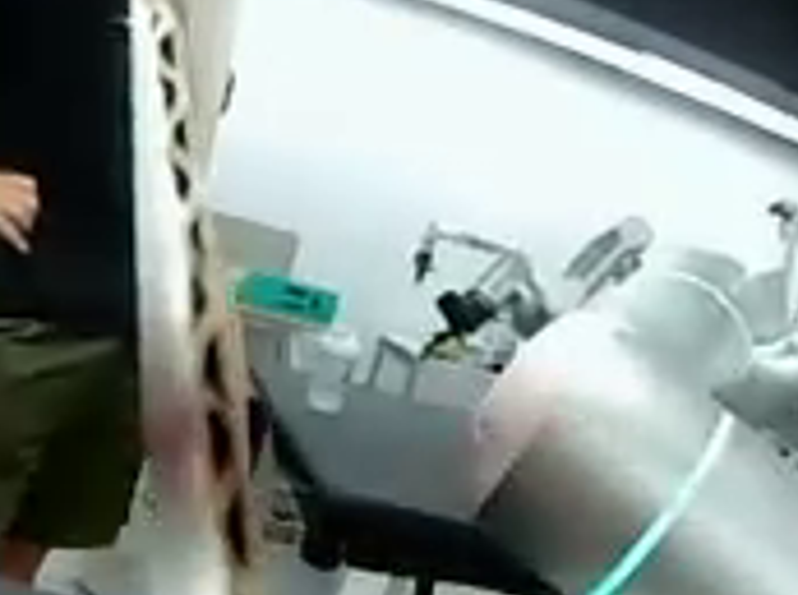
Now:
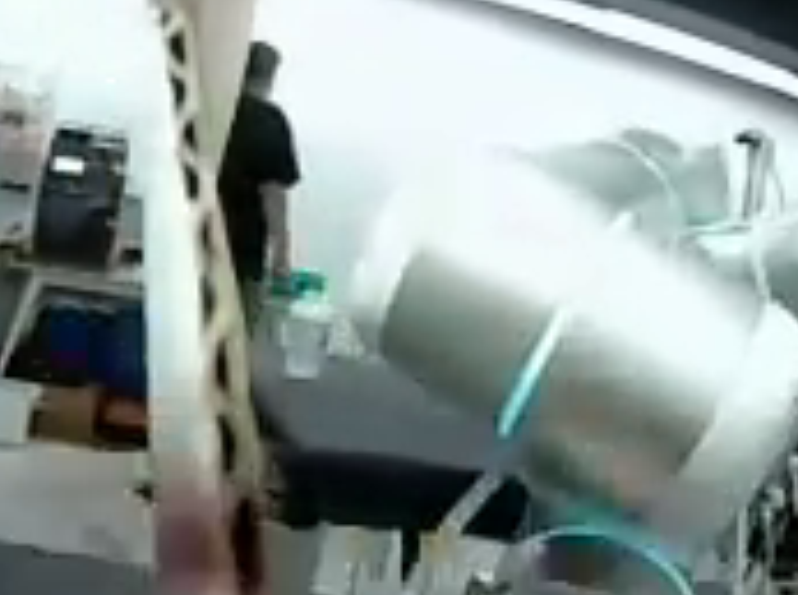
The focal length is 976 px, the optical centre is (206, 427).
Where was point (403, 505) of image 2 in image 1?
[419, 554]
